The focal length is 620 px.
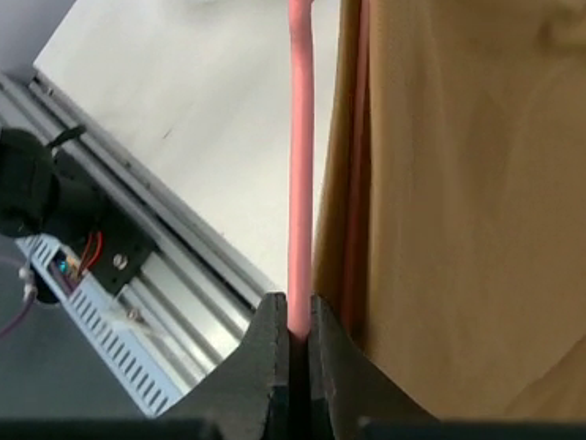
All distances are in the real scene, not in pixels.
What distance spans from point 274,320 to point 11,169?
491 millimetres

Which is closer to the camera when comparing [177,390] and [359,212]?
[359,212]

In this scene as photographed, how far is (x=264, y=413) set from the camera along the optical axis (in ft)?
0.25

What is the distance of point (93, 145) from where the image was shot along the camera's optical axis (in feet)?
2.28

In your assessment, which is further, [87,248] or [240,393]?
[87,248]

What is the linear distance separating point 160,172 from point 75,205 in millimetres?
89

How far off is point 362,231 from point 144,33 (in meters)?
0.62

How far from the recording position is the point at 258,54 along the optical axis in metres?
0.61

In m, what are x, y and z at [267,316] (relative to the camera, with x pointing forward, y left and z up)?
(0.122, 0.005, -0.019)

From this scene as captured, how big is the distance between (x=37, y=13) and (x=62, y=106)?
0.16 meters

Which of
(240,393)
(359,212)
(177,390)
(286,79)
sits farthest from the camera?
(286,79)

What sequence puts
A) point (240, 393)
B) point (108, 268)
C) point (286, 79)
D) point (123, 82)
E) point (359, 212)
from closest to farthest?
point (240, 393)
point (359, 212)
point (286, 79)
point (108, 268)
point (123, 82)

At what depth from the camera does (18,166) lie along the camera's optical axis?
0.55 metres

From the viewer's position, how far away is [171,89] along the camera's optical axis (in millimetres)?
658

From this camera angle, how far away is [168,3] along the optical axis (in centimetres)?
69.9

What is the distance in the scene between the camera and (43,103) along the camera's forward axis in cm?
78.6

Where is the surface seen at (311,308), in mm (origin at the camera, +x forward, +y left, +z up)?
(125, -4, -18)

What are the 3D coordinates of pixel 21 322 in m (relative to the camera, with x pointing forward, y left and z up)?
(0.672, 0.293, -0.111)

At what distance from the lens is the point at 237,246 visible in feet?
1.83

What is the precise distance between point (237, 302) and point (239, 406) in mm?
468

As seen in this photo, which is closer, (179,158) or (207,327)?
(207,327)

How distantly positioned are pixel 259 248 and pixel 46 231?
0.22m

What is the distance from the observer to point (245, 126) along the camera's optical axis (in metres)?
0.59
